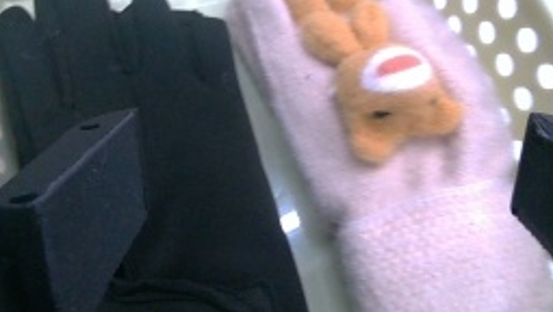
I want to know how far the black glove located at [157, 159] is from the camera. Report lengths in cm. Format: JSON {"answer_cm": 17.6}
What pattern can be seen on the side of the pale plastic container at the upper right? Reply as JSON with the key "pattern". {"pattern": "rows of oval holes"}
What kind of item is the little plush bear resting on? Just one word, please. Glove
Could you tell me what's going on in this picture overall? A black glove and a fuzzy pink one lie side by side in a pale plastic container. A small orange-brown bear with a white muzzle decorates the pink one. Dark gripper jaws show at the left and right edges of the view.
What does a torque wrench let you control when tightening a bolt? How much turning force is applied
